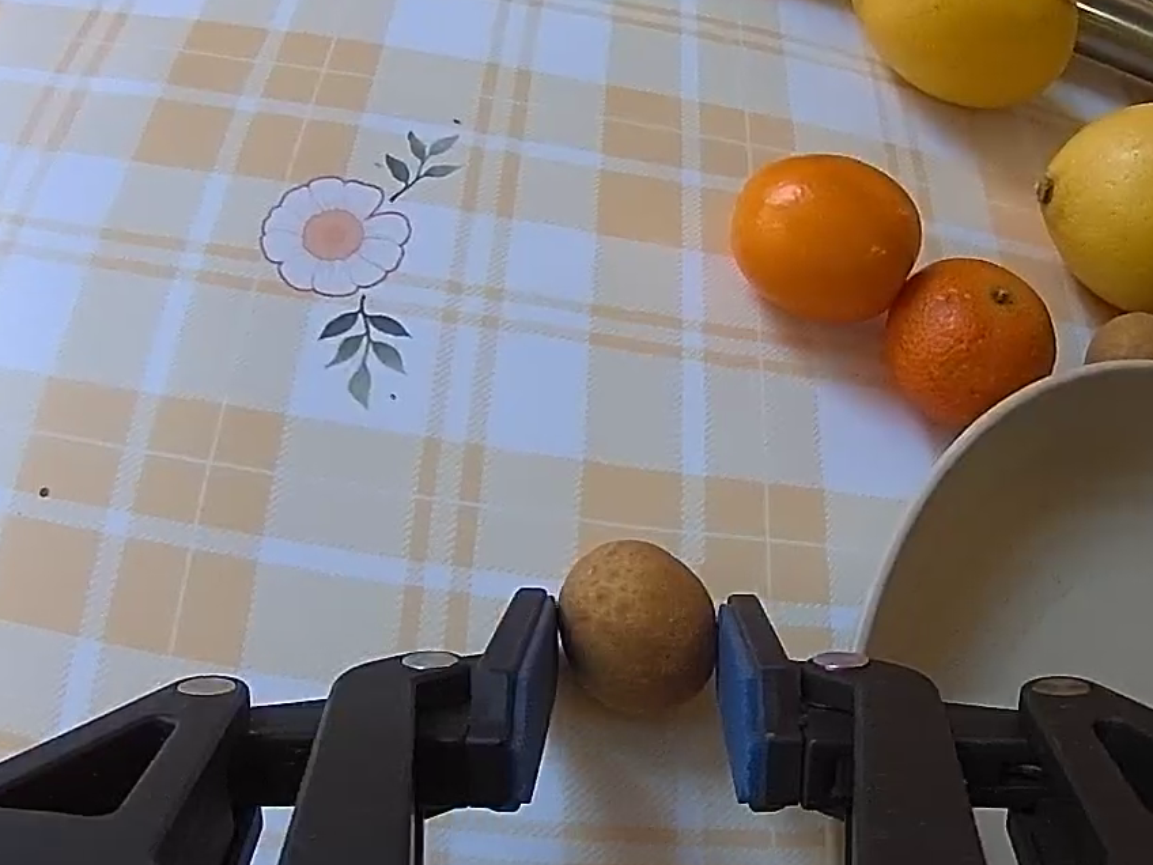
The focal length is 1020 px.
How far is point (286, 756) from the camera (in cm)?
9.2
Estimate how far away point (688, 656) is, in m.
0.14
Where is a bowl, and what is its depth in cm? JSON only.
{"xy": [1150, 532], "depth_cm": 20.9}
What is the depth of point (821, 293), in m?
0.21
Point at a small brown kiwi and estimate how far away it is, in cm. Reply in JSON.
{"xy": [637, 618], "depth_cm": 14.3}
